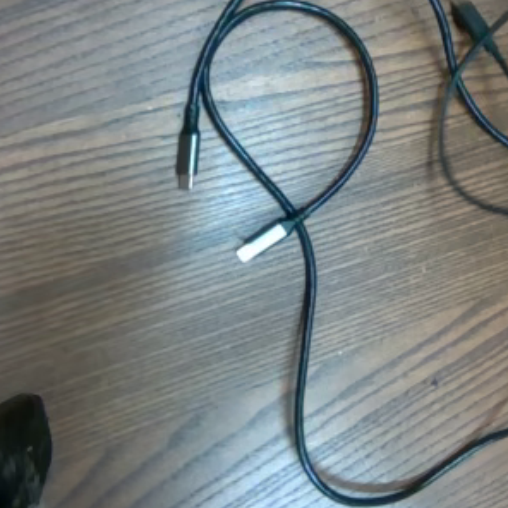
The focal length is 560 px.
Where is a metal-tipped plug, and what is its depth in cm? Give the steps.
Position in the image: (268, 237)
Edge pixels: (237, 255), (292, 221)
Size in the image = sqrt((292 - 237)**2 + (255 - 221)**2) = 65 px
Actual size ~ 3.5 cm
Depth = focal length * actual size / size in the image = 560 * 3.5 / 65 = 30.2 cm
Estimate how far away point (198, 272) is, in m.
0.295
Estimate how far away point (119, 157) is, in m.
0.282
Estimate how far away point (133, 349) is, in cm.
28.7
